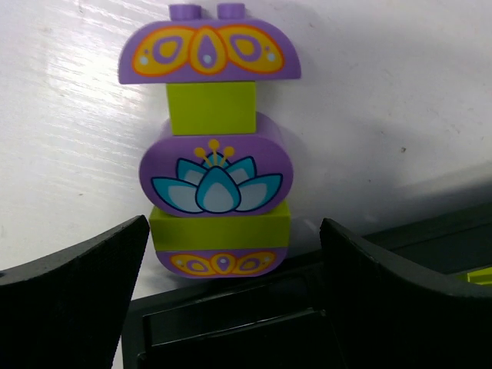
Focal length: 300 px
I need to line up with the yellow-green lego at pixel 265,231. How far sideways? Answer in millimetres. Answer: right 15
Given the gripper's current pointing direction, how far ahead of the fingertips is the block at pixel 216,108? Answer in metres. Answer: 0.009
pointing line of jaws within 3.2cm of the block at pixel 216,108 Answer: no
